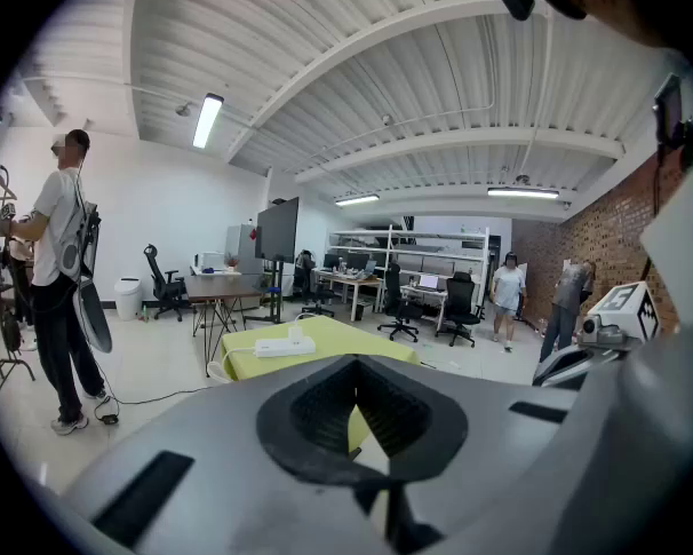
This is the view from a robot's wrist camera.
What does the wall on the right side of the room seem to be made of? It seems to be made of brick.
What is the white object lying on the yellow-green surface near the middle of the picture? It looks like a white power strip with a cable.
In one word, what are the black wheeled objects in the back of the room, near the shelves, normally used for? Sitting
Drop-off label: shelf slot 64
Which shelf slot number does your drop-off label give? The label gives shelf slot 64.
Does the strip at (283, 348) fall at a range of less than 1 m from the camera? yes
